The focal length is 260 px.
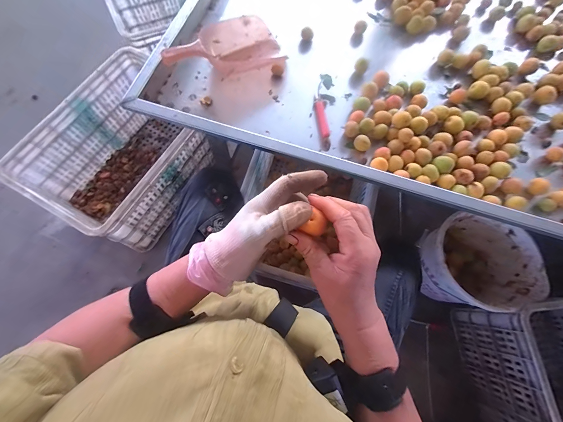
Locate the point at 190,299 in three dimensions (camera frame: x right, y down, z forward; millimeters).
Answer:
(-102, 100, 296)

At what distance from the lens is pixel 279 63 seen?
0.660 meters

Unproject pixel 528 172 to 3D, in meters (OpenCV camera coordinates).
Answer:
(0.616, -0.095, 0.655)

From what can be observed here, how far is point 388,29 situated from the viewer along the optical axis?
0.758 metres

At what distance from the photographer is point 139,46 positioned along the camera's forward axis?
0.903m

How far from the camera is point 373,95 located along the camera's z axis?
65.5cm

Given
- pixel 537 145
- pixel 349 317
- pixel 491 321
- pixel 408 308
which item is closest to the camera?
pixel 349 317

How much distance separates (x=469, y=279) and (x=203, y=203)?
33.18 inches

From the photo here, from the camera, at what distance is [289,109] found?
642mm

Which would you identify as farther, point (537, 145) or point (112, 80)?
point (112, 80)

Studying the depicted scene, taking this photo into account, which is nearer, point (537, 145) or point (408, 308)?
point (408, 308)

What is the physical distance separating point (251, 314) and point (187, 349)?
0.137 m

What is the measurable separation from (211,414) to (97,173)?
1031 mm

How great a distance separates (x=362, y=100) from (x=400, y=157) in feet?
0.549

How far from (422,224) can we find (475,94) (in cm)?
46.2

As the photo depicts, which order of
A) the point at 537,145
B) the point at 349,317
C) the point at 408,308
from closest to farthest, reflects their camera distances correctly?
the point at 349,317 < the point at 408,308 < the point at 537,145

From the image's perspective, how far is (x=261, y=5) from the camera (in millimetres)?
769

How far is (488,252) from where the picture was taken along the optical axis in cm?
81.2

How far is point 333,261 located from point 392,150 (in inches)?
16.77

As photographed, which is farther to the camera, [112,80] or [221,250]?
[112,80]

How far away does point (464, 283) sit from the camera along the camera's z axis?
0.844 m

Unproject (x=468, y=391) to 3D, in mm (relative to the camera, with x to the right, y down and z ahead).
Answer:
(588, 568, 826)

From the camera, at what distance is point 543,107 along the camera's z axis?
688mm
